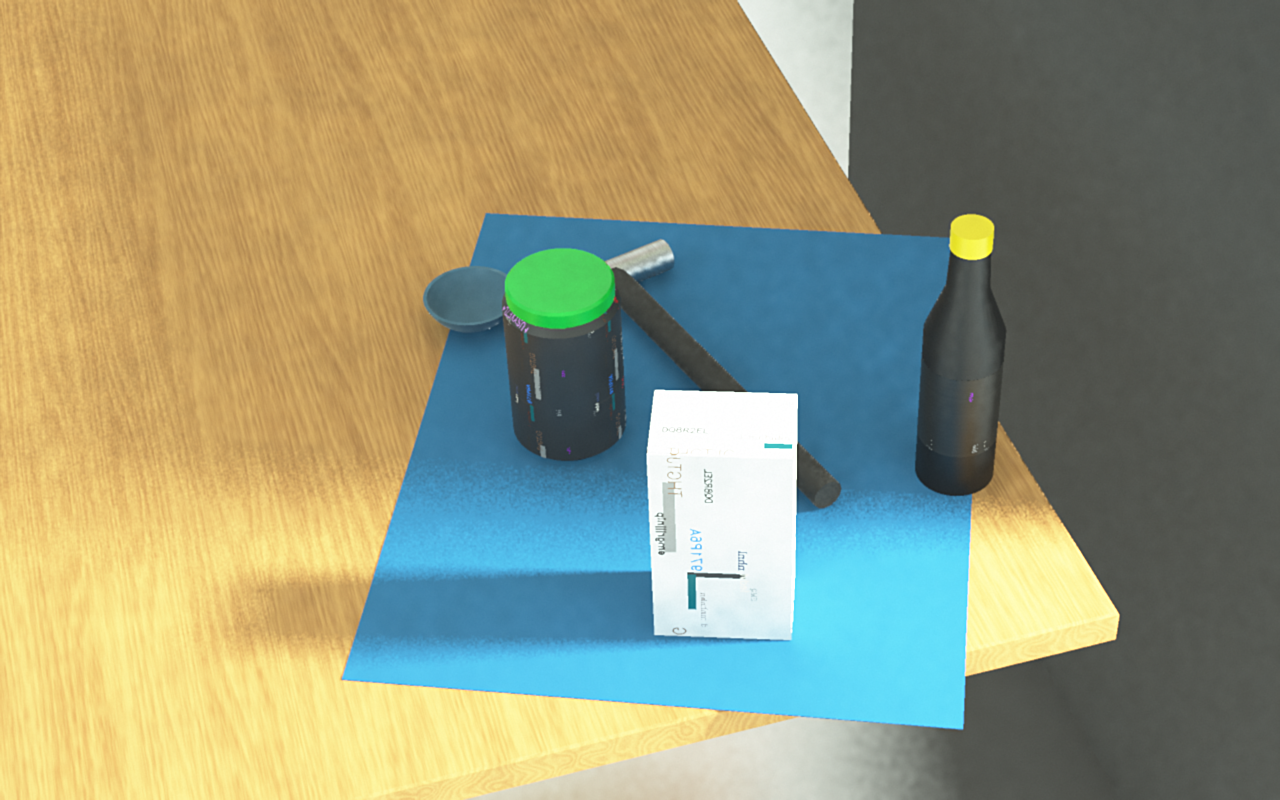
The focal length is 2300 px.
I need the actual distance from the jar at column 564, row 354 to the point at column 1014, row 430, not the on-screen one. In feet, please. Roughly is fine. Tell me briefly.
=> Looks like 3 feet.
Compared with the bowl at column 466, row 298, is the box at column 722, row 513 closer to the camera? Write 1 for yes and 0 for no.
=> 1
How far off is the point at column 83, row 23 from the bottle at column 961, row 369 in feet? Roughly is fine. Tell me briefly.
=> The distance is about 4 feet.
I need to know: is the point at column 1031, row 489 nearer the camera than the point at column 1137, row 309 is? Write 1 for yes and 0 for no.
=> 1
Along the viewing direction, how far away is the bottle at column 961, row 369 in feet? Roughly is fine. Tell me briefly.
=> It's about 5 feet away.
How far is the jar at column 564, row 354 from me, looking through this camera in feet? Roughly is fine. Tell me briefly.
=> Roughly 6 feet from the viewpoint.
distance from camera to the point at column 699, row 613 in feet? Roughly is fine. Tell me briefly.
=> 5 feet from the camera.
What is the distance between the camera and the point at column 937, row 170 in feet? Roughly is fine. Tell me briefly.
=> Maybe 9 feet.
